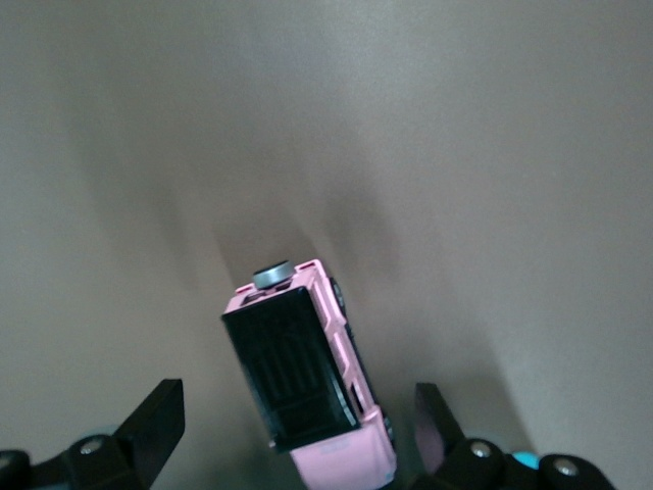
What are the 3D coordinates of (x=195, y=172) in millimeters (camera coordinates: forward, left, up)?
(222, 75, 42)

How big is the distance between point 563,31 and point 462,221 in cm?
10.8

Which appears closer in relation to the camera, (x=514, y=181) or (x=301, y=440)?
(x=301, y=440)

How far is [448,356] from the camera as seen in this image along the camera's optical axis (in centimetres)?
22.0

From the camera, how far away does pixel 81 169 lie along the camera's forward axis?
0.228 meters

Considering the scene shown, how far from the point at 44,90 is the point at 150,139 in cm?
6.9

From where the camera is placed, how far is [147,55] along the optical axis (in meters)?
0.219

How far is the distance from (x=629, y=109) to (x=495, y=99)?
2.65 inches

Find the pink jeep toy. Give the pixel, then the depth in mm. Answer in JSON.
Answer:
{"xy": [306, 384], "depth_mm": 169}

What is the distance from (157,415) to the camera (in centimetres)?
12.7

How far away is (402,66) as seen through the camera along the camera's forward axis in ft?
0.682

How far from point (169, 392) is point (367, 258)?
0.396 feet

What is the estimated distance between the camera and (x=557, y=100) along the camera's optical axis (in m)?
0.203

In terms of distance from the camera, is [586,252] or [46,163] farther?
[46,163]

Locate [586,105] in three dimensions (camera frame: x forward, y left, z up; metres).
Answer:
(0.202, -0.133, 0.073)

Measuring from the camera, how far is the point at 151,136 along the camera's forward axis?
223 millimetres

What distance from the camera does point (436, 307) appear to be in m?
0.218

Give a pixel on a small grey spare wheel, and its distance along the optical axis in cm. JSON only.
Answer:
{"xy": [272, 273], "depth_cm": 18.5}

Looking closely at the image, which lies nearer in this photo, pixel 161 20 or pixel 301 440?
pixel 301 440
